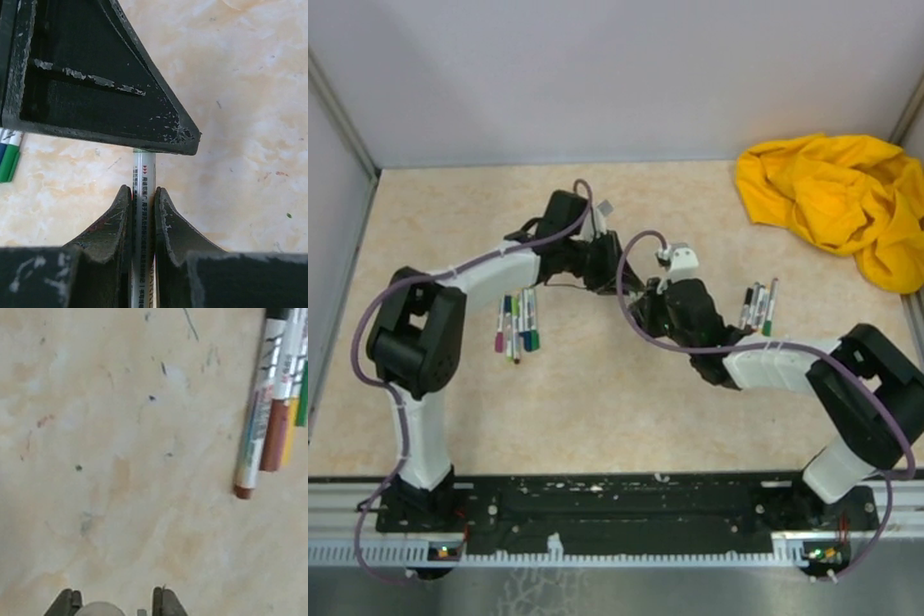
> Where along the depth axis is the point at (288, 497), counting from the camera?
Approximately 41.5 centimetres
> Does the gap between the lens and the point at (183, 574) exceed 20 centimetres? True or false?
True
> Camera-wise, the point at (34, 468) or the point at (160, 487), which is closer?
The point at (34, 468)
